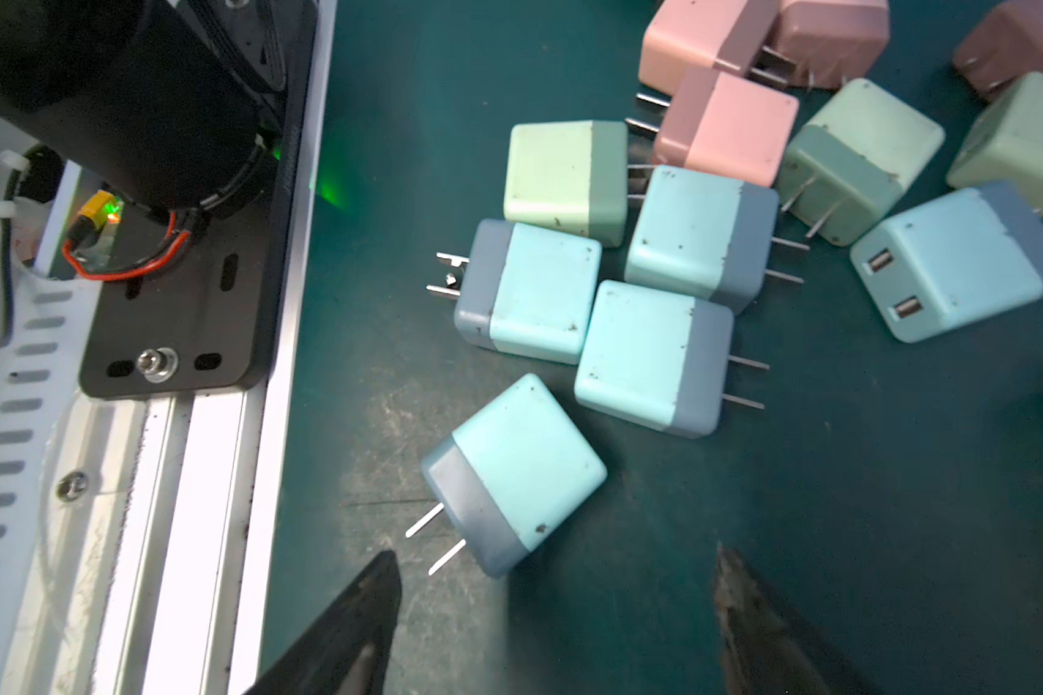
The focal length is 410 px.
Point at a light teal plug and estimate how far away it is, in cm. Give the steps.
Location: (514, 470)
Edge pixels: (451, 434), (538, 545)
Size in the image = sqrt((538 - 451)^2 + (545 - 434)^2) = 141 px
Physical size ≈ 4.2 cm
Distance from the camera = focal length * physical size / size in the image = 410 * 4.2 / 141 = 12.2 cm
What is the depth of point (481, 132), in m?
0.197
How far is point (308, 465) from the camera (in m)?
0.159
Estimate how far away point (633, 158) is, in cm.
18.7
